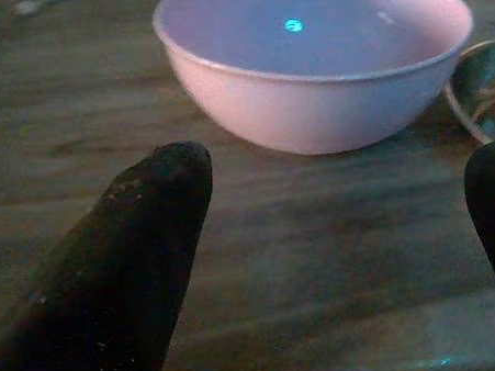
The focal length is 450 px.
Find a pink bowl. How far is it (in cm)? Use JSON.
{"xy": [310, 54], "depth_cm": 24.9}
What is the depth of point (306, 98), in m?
0.161
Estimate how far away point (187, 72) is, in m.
0.177
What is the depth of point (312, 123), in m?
0.174
